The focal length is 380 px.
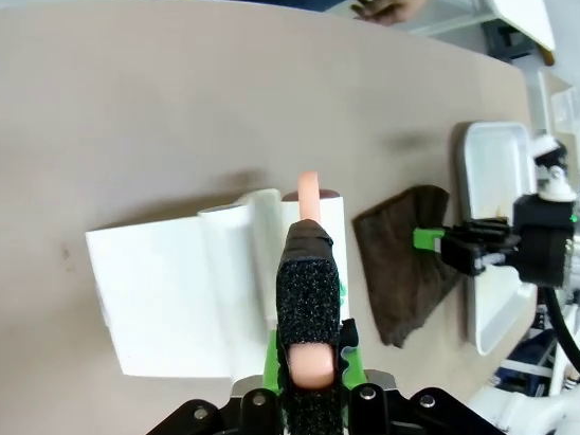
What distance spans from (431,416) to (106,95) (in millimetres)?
271

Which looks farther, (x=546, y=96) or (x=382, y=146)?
(x=546, y=96)

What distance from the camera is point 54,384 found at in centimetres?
20.7

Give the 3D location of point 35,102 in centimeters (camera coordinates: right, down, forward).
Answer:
(-16.6, -7.8, 20.6)

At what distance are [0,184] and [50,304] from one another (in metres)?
0.084

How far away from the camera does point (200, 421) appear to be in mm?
87

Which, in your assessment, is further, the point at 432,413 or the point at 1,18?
the point at 1,18

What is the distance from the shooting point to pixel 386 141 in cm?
43.9

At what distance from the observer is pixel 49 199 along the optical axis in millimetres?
215

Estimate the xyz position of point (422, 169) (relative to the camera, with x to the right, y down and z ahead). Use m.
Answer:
(0.163, -0.059, 0.451)

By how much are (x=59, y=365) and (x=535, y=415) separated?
0.913m

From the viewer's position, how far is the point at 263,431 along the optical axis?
3.27 inches

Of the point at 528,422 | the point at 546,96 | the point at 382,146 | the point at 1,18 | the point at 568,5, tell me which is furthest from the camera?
the point at 568,5

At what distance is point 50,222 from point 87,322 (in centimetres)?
7.2

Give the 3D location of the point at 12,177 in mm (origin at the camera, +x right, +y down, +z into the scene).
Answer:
(-173, -27, 195)

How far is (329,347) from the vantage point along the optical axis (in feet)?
0.357

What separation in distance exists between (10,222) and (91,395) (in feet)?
0.434

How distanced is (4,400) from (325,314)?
0.226 meters

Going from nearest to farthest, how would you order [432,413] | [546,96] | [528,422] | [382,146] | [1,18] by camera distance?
[432,413] < [1,18] < [382,146] < [528,422] < [546,96]

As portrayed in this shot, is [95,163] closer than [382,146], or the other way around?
[95,163]

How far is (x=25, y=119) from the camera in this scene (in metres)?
0.201

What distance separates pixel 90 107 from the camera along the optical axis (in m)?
0.237

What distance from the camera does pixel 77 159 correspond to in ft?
0.755
